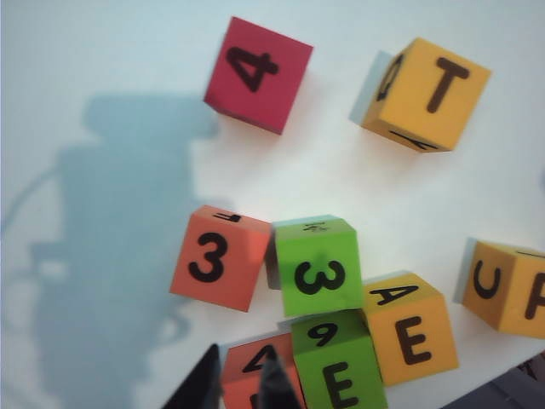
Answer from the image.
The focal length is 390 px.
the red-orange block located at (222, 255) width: 49 millimeters.
